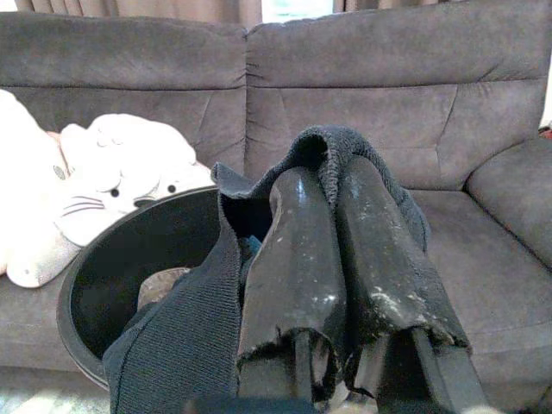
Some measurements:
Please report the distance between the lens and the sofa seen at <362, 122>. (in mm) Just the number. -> 1004
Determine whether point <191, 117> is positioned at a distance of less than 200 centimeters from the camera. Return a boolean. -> True
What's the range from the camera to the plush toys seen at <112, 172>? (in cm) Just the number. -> 74.6
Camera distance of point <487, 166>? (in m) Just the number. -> 0.986
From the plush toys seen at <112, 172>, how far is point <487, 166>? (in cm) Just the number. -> 98.4
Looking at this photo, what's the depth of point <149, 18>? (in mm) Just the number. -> 1051
